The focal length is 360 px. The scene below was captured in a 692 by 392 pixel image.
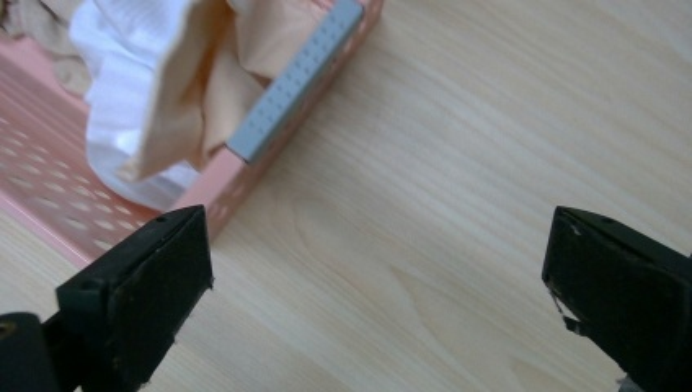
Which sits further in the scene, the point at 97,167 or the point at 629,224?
the point at 629,224

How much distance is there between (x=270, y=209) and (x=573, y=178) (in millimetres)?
188

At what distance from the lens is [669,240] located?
0.703ft

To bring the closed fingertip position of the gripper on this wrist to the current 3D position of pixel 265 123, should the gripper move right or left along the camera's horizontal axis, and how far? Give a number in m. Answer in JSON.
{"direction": "left", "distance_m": 0.039}

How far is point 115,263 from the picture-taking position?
0.062 meters

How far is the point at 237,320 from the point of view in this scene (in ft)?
0.669

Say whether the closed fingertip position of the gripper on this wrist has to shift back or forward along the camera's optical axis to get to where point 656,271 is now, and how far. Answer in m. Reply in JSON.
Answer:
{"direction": "back", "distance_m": 0.052}

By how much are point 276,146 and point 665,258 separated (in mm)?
175

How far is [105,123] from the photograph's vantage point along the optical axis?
198mm

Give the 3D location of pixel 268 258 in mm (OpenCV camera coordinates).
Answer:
(-45, 37, 209)

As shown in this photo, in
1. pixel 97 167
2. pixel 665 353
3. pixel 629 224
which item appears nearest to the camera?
pixel 665 353

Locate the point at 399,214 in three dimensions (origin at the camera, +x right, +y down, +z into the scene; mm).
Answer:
(32, 12, 214)

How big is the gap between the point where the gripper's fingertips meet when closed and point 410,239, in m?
0.106

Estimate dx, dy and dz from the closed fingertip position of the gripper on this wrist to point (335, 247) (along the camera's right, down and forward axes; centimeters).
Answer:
(-1.5, 2.4, 9.8)

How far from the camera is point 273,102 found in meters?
0.136

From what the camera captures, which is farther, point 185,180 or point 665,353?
point 185,180

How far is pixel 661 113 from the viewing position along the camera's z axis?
0.742 feet

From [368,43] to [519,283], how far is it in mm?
176

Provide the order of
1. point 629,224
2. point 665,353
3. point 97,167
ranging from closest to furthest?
point 665,353 → point 97,167 → point 629,224

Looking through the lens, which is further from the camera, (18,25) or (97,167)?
(18,25)

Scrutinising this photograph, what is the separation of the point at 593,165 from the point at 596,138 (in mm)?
19

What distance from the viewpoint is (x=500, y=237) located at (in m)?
0.213

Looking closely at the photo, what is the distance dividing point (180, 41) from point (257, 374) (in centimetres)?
17.4

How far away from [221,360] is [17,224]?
5.81 inches

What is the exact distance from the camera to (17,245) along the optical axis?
0.686 ft

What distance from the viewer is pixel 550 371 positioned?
20.2 cm

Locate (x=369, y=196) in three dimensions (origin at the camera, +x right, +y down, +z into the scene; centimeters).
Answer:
(1.5, 0.1, 21.5)
